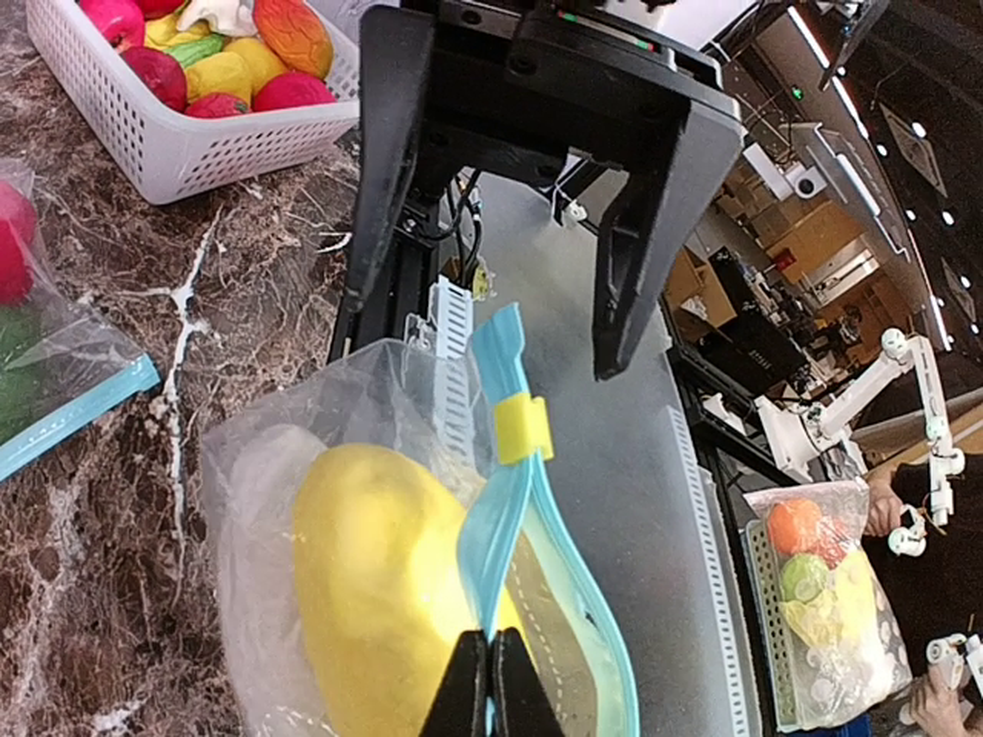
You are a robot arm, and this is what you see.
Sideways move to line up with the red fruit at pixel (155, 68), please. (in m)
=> 0.231 meters to the left
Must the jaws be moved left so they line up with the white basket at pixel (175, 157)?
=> yes
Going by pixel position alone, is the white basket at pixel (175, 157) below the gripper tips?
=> no
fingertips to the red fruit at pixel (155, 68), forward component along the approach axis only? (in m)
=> 0.278 meters
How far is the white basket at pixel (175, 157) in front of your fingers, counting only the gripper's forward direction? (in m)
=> 0.237 meters
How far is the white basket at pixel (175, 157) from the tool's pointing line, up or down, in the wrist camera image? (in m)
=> 0.098 meters up
